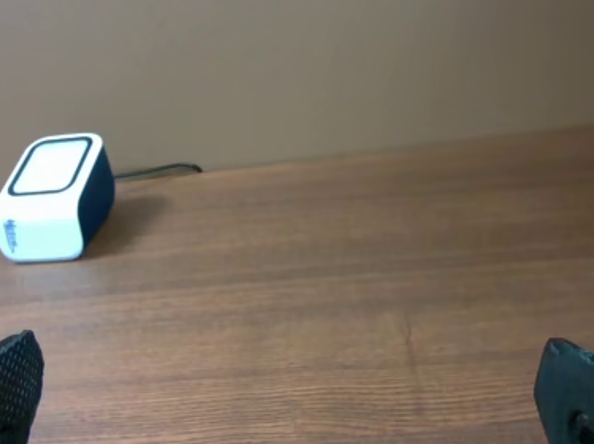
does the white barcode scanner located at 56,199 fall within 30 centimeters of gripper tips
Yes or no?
no
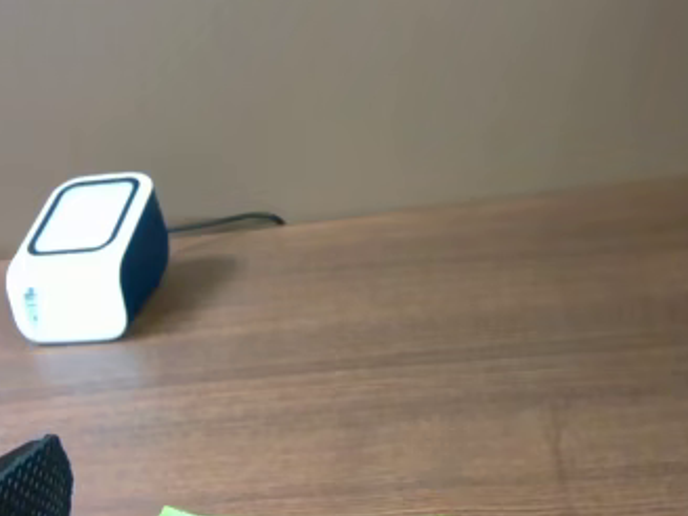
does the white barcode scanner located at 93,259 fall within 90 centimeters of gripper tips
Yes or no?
yes
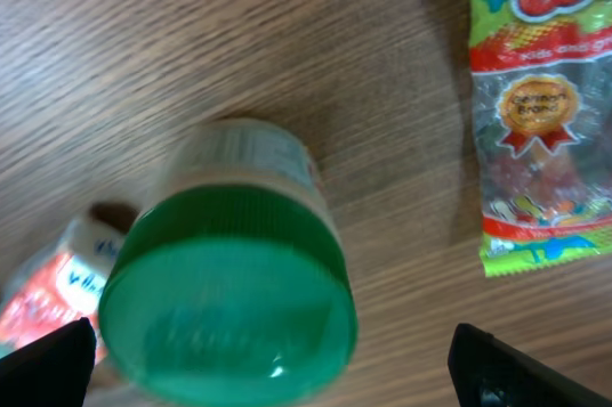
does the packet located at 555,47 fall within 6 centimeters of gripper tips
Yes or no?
no
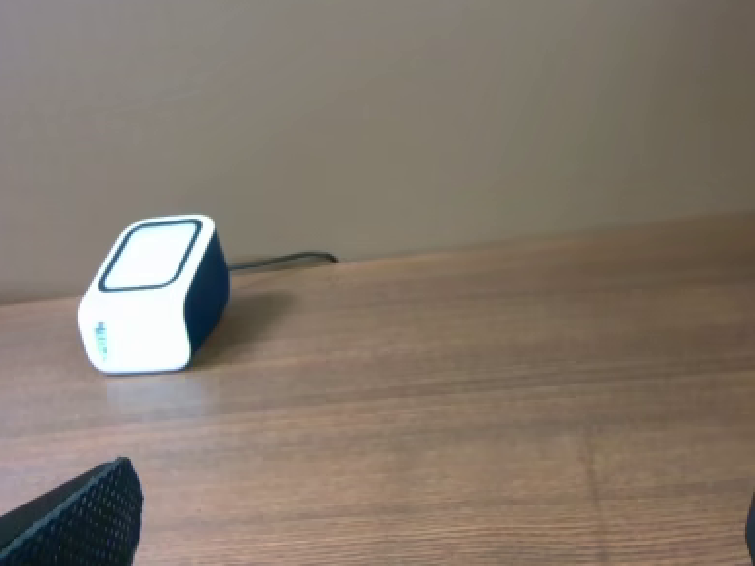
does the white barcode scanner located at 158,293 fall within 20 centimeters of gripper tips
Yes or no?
no
